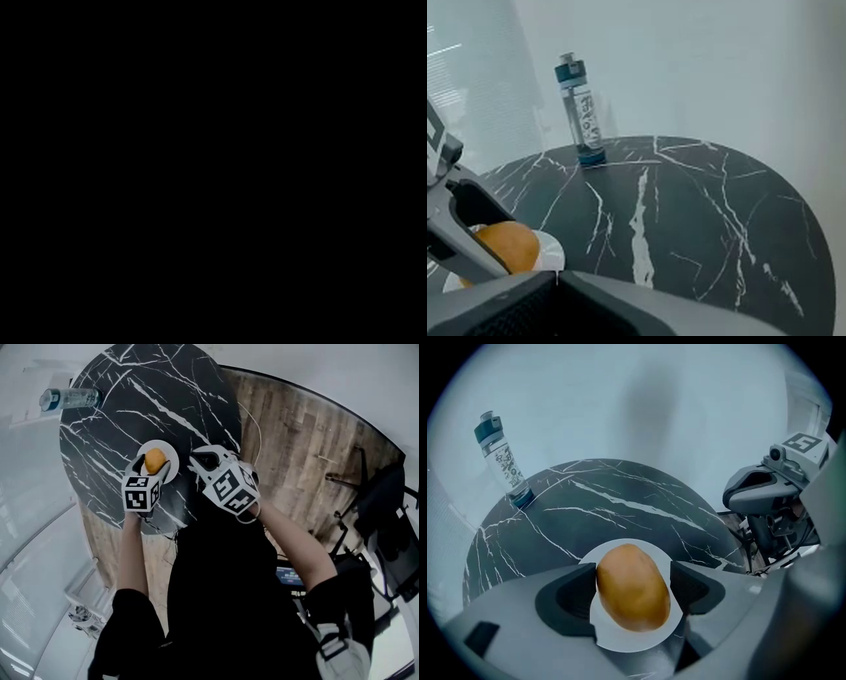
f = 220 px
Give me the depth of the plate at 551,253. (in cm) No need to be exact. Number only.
24
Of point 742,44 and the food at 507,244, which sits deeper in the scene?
point 742,44
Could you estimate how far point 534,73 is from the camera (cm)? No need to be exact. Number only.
125
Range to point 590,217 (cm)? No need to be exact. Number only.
31
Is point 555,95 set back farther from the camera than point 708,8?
Yep.
